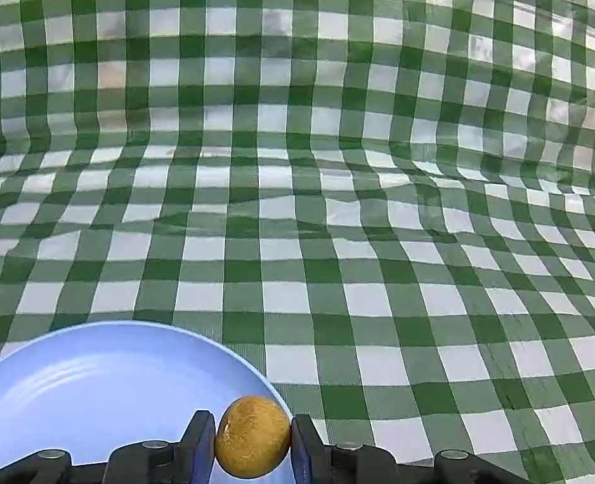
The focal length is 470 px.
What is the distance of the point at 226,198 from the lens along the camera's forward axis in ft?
1.46

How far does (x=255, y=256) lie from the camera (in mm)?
378

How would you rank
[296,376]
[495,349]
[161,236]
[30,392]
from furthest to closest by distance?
1. [161,236]
2. [495,349]
3. [296,376]
4. [30,392]

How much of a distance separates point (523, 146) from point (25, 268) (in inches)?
22.87

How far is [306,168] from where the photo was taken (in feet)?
1.62

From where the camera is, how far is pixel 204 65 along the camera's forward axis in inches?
19.85

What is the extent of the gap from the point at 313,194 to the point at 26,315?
27.9 centimetres

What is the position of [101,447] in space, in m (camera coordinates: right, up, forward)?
(-0.105, -0.109, 0.223)

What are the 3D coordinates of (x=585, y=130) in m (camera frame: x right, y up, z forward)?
(0.397, 0.167, 0.560)

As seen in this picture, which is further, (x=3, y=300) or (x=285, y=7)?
(x=285, y=7)

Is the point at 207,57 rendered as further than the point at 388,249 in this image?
Yes

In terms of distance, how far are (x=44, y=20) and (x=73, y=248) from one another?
0.960 feet

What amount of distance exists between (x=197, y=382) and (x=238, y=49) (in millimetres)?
383

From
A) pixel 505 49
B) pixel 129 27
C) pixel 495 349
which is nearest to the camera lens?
pixel 495 349

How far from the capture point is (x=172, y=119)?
0.53m

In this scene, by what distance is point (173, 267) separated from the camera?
356mm

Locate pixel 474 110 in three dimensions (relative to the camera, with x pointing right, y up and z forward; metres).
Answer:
(0.220, 0.168, 0.551)

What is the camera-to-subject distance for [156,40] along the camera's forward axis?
0.48 m

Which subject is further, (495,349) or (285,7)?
(285,7)

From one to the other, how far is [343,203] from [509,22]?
1.103ft

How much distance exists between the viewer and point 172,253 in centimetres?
37.2

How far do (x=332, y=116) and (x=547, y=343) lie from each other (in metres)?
0.35

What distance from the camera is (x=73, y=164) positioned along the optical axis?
0.48 metres
